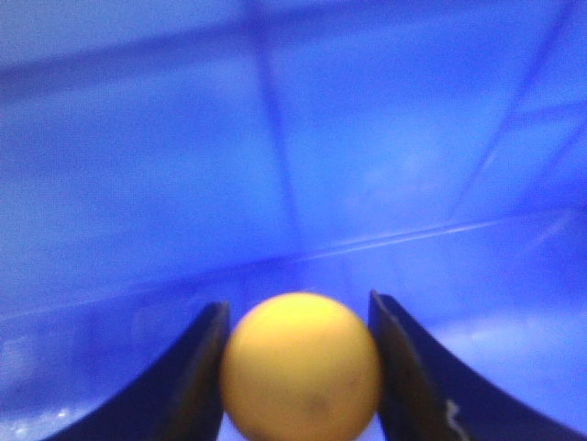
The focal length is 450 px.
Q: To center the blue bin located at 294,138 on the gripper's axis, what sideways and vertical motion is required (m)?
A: left by 0.001 meters, up by 0.047 meters
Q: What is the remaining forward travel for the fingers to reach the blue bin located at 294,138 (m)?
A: about 0.019 meters
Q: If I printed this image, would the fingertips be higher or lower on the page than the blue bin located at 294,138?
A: lower
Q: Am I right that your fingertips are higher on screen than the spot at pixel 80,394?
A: yes
